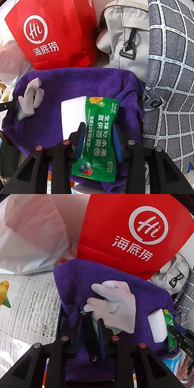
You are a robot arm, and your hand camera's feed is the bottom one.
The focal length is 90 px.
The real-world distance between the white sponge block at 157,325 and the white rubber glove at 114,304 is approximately 13.8 centimeters.
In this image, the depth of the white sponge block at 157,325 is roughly 17.8 centimeters.
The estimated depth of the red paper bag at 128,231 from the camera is 13.6 centimeters.
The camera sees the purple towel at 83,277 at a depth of 17.6 centimeters.
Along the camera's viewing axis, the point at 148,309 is 21.9 centimeters out.
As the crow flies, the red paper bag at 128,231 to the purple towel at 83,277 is 12.6 centimeters.
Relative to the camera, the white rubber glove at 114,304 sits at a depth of 15.3 centimeters.
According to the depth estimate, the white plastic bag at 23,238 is 7.6 centimeters from the camera.
